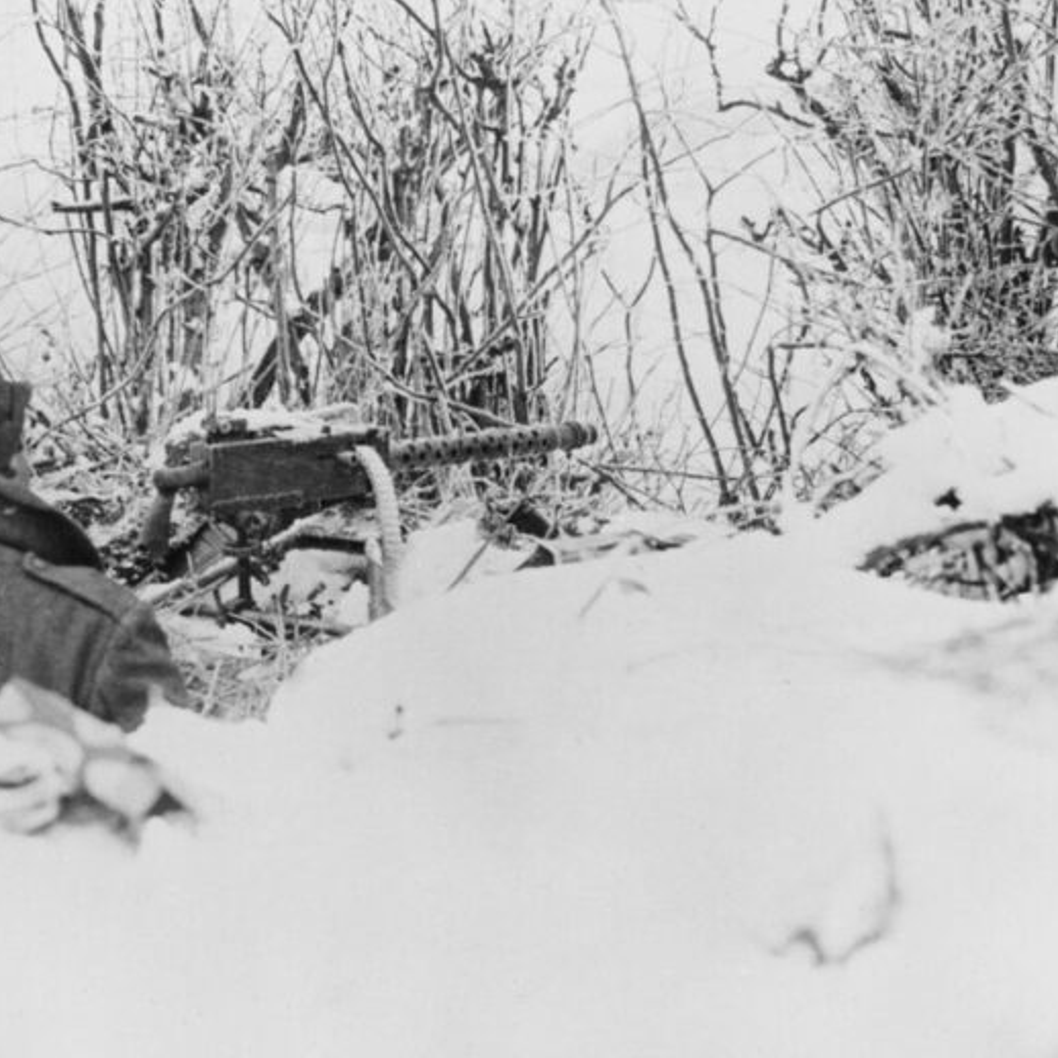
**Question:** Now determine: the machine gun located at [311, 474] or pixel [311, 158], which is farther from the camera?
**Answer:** pixel [311, 158]

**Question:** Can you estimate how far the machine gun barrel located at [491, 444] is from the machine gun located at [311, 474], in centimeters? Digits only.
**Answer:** 48.6

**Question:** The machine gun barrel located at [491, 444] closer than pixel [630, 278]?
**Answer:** yes

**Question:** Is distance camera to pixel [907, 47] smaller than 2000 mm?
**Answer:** no

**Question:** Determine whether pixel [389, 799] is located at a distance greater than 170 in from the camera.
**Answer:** no

